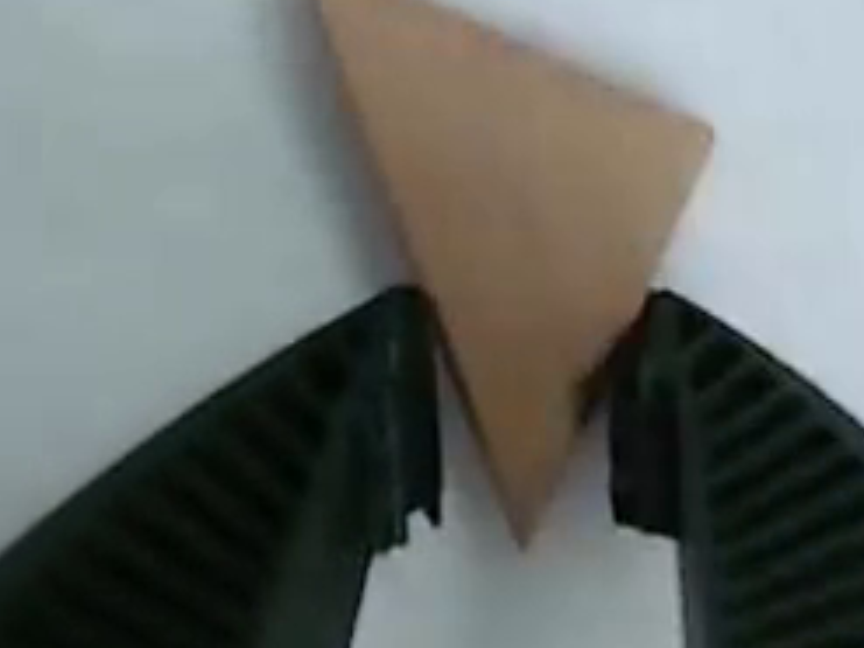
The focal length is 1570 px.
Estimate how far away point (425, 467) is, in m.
0.124
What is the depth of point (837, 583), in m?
0.096
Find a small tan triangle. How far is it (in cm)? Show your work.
Location: (512, 176)
Opposite edges: (404, 246), (707, 127)
Size in the image = √((707 − 404)² + (246 − 127)²) = 326 px
Actual size ≈ 2.5 cm
Depth = focal length × actual size ÷ size in the image = 1570 × 2.5 ÷ 326 = 12.0 cm
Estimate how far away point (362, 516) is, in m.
0.116
